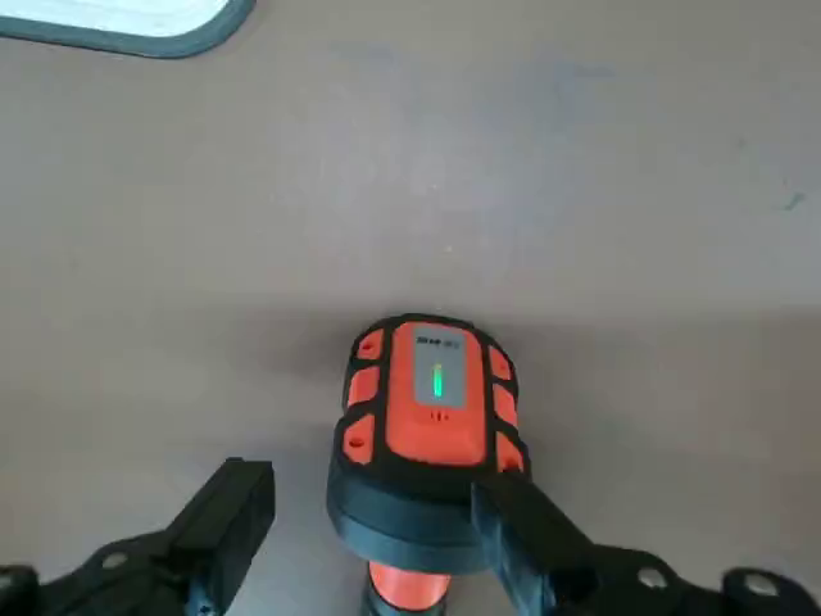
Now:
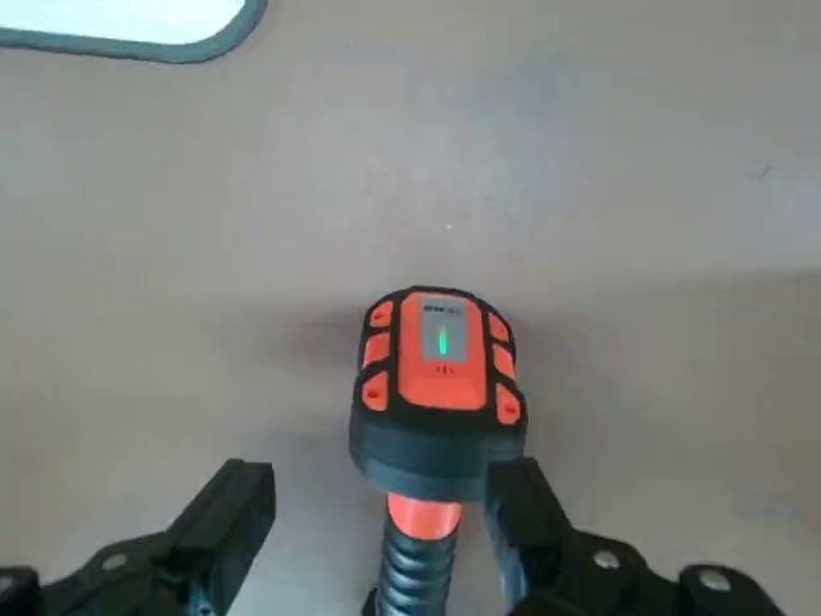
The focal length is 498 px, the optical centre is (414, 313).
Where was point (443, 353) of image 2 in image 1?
[437, 395]
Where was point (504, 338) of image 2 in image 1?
[506, 375]
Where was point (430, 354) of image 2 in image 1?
[423, 397]
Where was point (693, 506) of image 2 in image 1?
[704, 562]
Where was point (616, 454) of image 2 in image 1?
[622, 503]
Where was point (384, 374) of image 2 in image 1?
[370, 418]
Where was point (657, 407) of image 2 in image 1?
[668, 453]
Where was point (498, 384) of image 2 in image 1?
[499, 433]
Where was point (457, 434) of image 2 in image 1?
[451, 496]
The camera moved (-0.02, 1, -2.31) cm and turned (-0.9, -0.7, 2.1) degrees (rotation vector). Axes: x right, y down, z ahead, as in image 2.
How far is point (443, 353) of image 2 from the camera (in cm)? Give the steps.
In image 1: (437, 395)
Lens distortion: small
With the camera's turn undone = (437, 395) rotated by (0.9, 0.7, -2.1) degrees = (446, 386)
Parallax in y = 386 − 353 = 33 px
Pixels from centre = 386 − 313 = 73 px
Depth = (focal length × move down − pixels from centre × move ahead) / parallax = (498 × 1 − 73 × (-2.31)) / 33 = (498 − (-168.63)) / 33 = 666.63 / 33 = 20.2 cm
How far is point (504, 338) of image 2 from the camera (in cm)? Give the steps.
In image 1: (506, 375)
Lens distortion: small
With the camera's turn undone = (506, 375) rotated by (0.9, 0.7, -2.1) degrees = (514, 364)
Parallax in y = 364 − 338 = 26 px
Pixels from centre = 364 − 313 = 51 px
Depth = (focal length × move down − pixels from centre × move ahead) / parallax = (498 × 1 − 51 × (-2.31)) / 26 = (498 − (-117.81)) / 26 = 615.81 / 26 = 23.7 cm
